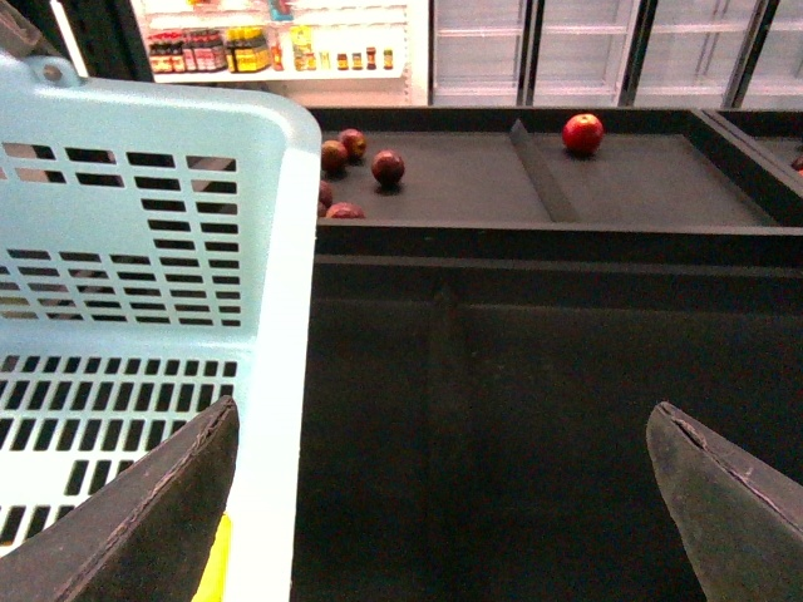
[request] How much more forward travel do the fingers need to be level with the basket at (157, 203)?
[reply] 8.1in
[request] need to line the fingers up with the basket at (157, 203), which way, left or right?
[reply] left
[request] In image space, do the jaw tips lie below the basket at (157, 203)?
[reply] yes
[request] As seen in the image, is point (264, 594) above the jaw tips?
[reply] no
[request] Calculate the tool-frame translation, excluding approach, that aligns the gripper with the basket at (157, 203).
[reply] 6.0in to the left / 0.9in down
